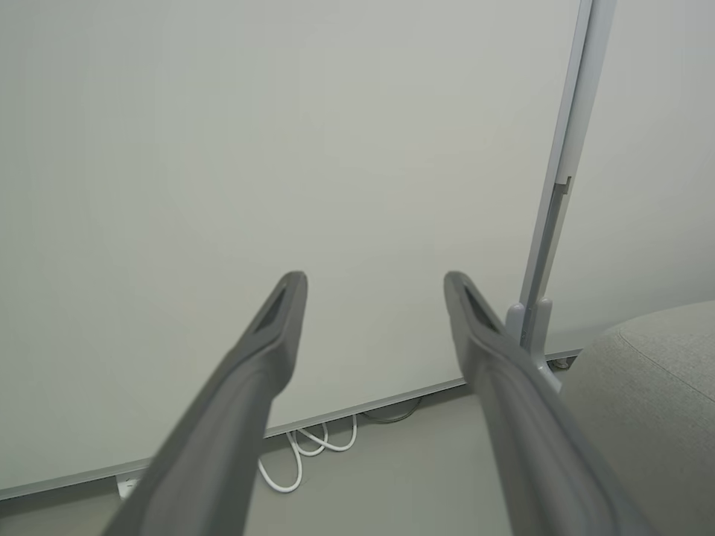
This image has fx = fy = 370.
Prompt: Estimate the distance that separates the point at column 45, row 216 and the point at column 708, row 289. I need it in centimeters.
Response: I get 150.3 cm.

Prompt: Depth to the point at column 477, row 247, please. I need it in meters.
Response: Its depth is about 0.646 m.

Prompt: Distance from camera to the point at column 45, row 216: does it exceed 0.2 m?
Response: yes

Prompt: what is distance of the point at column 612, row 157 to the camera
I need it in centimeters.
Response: About 66.4 cm from the camera.

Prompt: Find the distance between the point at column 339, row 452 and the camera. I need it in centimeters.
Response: About 70.6 cm from the camera.

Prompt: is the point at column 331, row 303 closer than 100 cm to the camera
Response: yes

